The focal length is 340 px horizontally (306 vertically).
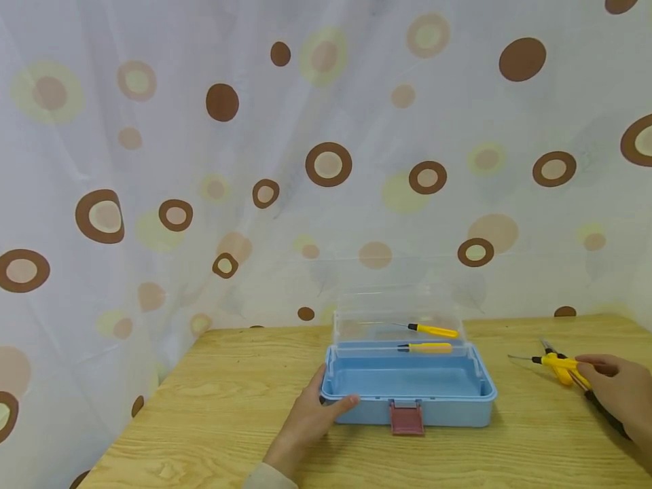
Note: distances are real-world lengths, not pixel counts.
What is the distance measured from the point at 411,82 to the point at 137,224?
1.999 feet

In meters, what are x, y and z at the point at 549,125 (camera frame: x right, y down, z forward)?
(0.409, -0.242, 0.635)

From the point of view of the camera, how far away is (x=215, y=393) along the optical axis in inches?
25.96

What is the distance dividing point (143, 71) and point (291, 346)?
0.691 meters

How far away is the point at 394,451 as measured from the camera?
499mm

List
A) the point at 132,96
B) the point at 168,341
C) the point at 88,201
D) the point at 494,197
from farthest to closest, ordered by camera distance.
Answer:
the point at 168,341
the point at 494,197
the point at 132,96
the point at 88,201

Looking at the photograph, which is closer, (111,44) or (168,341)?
(111,44)

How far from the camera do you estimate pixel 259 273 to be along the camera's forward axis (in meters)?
0.823

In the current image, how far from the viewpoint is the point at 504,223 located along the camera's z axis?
28.24 inches

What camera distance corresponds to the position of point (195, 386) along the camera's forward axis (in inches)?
27.11

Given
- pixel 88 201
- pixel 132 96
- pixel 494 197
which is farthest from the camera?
pixel 494 197

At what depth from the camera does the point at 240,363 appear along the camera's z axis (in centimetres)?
74.3

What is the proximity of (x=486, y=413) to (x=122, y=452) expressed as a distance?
593 mm

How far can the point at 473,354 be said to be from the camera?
57.5 cm

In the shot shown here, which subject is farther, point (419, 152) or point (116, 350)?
point (419, 152)

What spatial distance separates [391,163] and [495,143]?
0.196m

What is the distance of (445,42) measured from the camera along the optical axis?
1.996ft

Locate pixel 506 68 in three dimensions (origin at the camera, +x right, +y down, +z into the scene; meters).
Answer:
(0.320, -0.347, 0.615)

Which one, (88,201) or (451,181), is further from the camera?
(451,181)

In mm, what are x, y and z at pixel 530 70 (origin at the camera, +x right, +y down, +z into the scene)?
(360, -341, 612)

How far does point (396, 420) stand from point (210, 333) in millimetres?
555

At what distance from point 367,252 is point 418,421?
384mm

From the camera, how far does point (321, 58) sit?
2.058 feet
